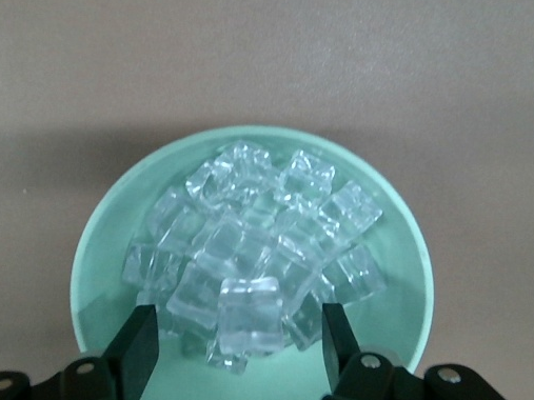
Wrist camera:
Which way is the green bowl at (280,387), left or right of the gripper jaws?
Right.
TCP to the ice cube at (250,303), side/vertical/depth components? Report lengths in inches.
Right 0.2 in, then up 0.1 in, then forward 0.5 in.
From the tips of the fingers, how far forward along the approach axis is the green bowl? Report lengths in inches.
0.5 in.
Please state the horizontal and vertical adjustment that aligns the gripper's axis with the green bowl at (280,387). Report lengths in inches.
Right 0.7 in, then down 1.5 in.
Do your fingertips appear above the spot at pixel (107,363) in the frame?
Yes.
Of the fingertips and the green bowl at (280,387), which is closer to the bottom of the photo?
The green bowl at (280,387).
